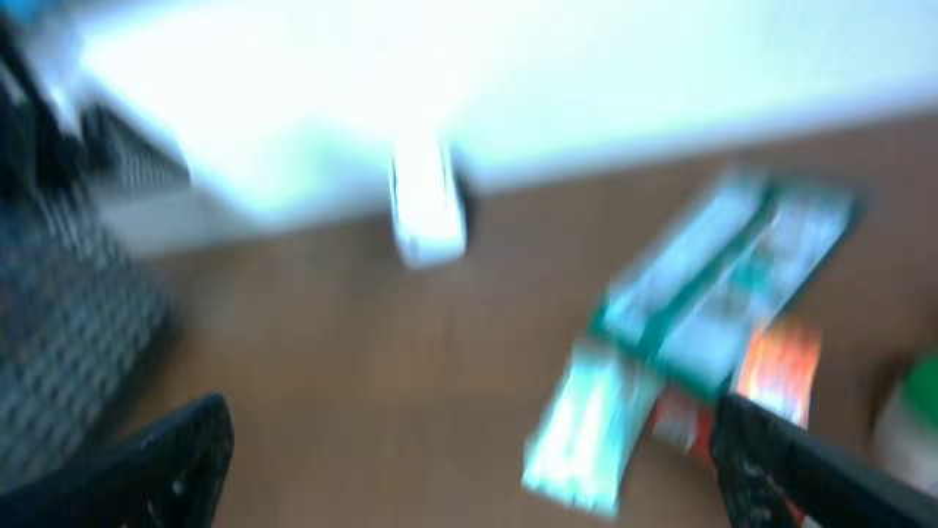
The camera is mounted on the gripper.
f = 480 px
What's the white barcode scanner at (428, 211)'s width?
9.6 centimeters.
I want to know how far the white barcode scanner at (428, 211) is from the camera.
63.8 centimeters.
